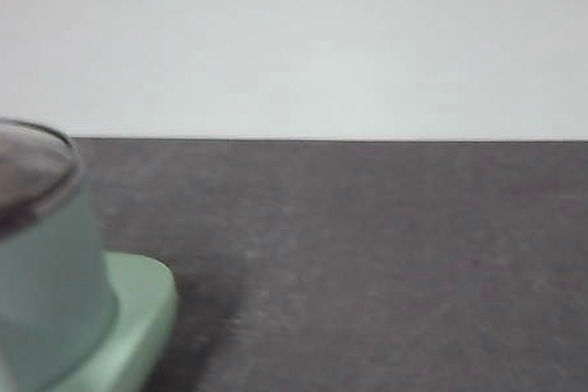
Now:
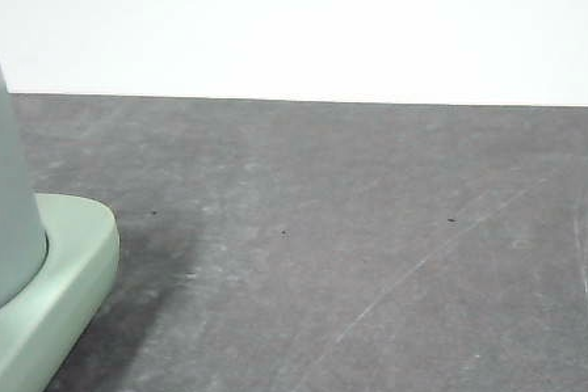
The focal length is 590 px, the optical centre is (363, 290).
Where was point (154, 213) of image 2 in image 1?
[201, 258]
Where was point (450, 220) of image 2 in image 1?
[475, 263]
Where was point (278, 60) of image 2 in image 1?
[312, 103]
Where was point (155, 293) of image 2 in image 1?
[205, 338]
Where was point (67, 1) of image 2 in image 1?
[118, 54]
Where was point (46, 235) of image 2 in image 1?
[115, 296]
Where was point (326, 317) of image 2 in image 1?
[359, 362]
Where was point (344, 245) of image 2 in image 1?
[375, 290]
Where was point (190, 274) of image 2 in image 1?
[236, 320]
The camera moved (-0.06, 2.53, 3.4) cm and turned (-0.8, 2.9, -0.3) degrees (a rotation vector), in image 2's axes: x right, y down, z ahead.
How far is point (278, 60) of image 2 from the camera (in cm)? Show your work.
Same point in image 1: (312, 103)
Lens distortion: small
Corrected for the turn = (312, 103) rotated by (0.8, -2.9, 0.3) degrees = (282, 92)
Disparity in y = 92 − 60 = 32 px
Pixels from centre = 92 − 290 = -198 px
Depth = (focal length × move down − pixels from centre × move ahead) ÷ disparity = (590 × 2.53 − (-198) × 3.4) ÷ 32 = (1492.7 − (-673.2)) ÷ 32 = 2165.9 ÷ 32 = 67.7 cm
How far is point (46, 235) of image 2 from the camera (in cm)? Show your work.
Same point in image 1: (115, 296)
Lens distortion: small
Corrected for the turn = (115, 296) rotated by (0.8, -2.9, 0.3) degrees = (79, 286)
Disparity in y = 286 − 235 = 51 px
Pixels from centre = 286 − 290 = -4 px
Depth = (focal length × move down − pixels from centre × move ahead) ÷ disparity = (590 × 2.53 − (-4) × 3.4) ÷ 51 = (1492.7 − (-13.6)) ÷ 51 = 1506.3 ÷ 51 = 29.5 cm
